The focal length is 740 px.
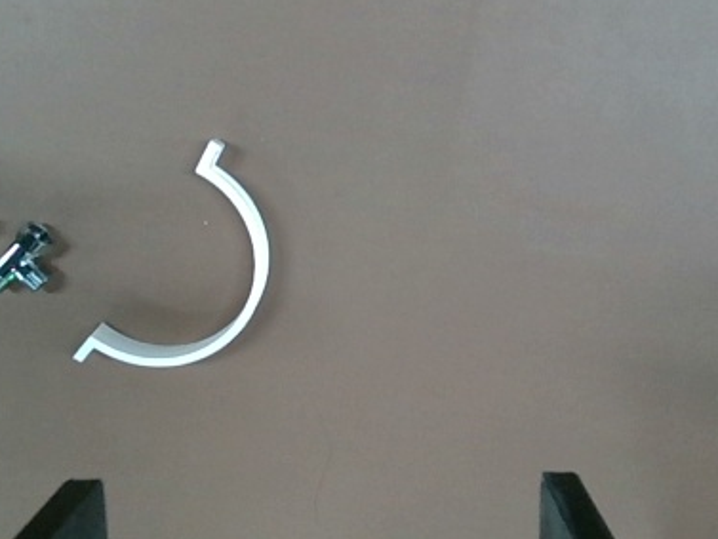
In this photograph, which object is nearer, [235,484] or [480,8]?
[480,8]

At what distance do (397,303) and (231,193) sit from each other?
15.0cm

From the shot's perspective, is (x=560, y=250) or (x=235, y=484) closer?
(x=560, y=250)

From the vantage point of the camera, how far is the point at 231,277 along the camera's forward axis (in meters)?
0.56

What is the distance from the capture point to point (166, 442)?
594 mm

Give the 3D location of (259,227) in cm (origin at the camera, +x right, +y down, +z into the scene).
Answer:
(-7.2, -3.1, 53.9)

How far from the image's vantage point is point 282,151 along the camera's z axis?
53.8 cm

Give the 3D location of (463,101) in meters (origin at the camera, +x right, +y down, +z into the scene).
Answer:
(0.076, -0.122, 0.529)

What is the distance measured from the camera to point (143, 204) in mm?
549

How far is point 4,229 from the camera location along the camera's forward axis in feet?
1.81

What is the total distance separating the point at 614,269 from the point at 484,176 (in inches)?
4.87

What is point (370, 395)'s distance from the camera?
0.58m

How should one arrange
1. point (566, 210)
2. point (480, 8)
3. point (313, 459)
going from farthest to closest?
point (313, 459) > point (566, 210) > point (480, 8)

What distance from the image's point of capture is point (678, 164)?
1.769ft

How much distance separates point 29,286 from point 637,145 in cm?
46.2

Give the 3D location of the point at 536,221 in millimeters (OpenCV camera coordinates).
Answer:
(133, -36, 550)

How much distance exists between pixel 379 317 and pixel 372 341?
2.1 centimetres

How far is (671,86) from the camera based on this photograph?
0.53 metres

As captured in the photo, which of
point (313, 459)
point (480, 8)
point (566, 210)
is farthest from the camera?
point (313, 459)

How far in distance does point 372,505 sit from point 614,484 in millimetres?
195

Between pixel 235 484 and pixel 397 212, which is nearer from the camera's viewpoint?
pixel 397 212

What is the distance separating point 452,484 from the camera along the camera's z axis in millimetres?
603

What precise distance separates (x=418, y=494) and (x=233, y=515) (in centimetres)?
14.9
